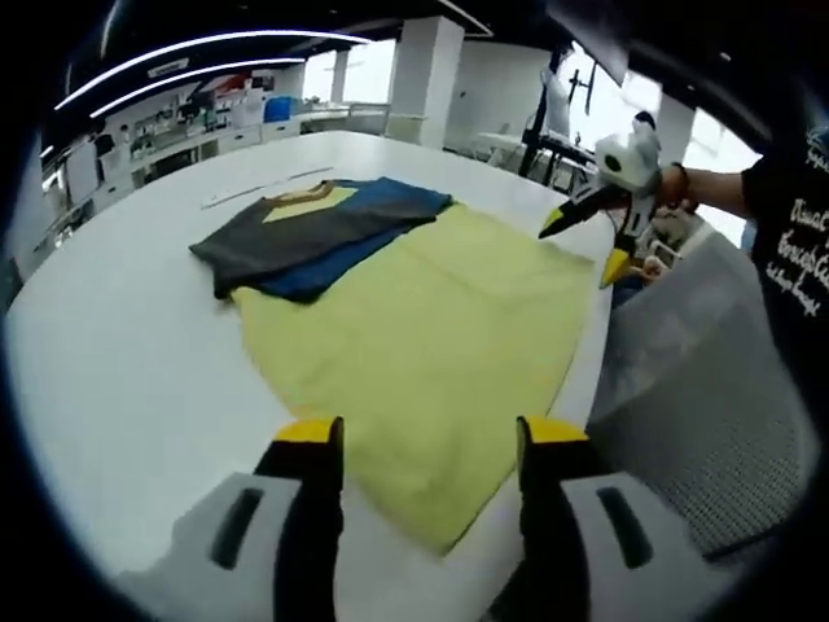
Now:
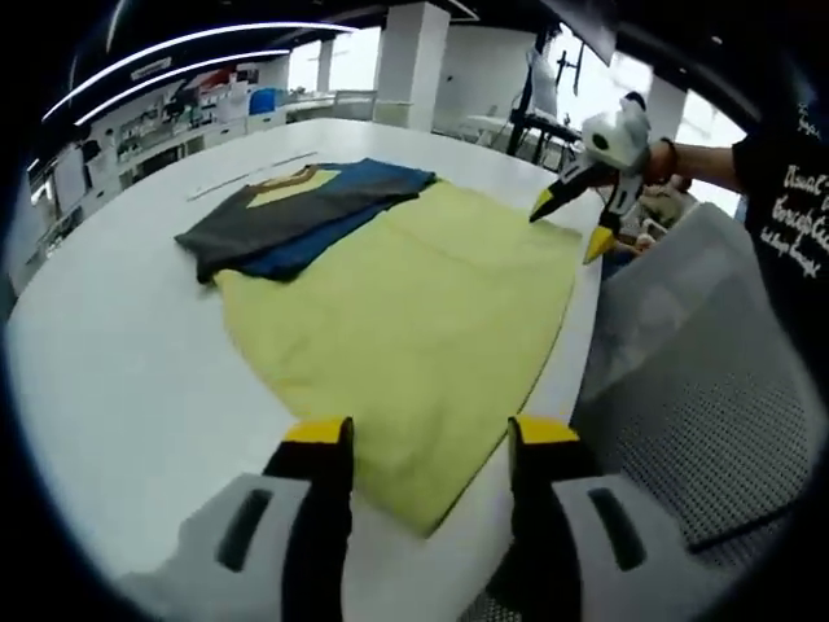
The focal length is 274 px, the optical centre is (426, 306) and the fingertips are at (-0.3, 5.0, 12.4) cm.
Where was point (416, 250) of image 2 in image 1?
[434, 277]
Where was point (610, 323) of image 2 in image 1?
[620, 349]
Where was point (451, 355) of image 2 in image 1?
[468, 383]
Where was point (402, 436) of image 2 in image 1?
[420, 460]
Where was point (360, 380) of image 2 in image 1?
[380, 404]
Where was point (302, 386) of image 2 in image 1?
[323, 410]
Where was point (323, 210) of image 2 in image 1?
[340, 230]
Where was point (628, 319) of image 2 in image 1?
[636, 344]
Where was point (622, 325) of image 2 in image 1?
[630, 349]
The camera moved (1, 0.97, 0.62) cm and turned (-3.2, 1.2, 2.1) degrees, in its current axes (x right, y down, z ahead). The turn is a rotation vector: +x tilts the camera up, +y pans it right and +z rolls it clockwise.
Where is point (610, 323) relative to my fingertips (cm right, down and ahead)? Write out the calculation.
Same point in image 1: (620, 349)
Lens distortion: too large to triangulate
Depth by eye ≈ 21.5 cm
Right of the camera ≈ 17.2 cm
Down from the camera ≈ 1.6 cm
From the fingertips = (right, down, depth) − fingertips = (17.2, 1.6, 21.5) − (-0.3, 5.0, 12.4) = (17.5, -3.4, 9.1) cm
Would closing now pinch that exact spot? no
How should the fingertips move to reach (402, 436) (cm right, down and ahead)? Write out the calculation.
Same point in image 1: (420, 460)
Lens distortion: too large to triangulate
Depth by eye ≈ 13.5 cm
Right of the camera ≈ -1.3 cm
Down from the camera ≈ 7.0 cm
From the fingertips = (right, down, depth) − fingertips = (-1.3, 7.0, 13.5) − (-0.3, 5.0, 12.4) = (-1.0, 2.0, 1.1) cm
Would closing now pinch that exact spot? no
